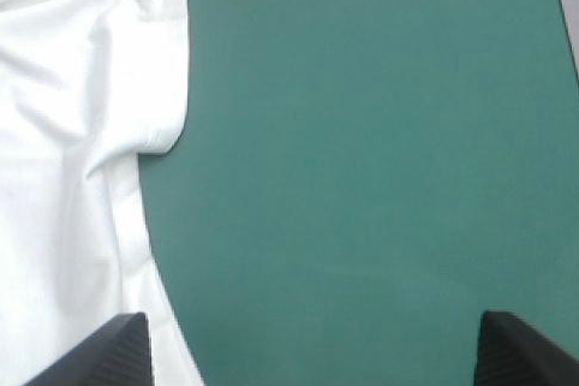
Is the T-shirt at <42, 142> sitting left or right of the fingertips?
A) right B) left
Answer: B
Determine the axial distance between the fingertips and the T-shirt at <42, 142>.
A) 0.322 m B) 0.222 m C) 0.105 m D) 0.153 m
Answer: B
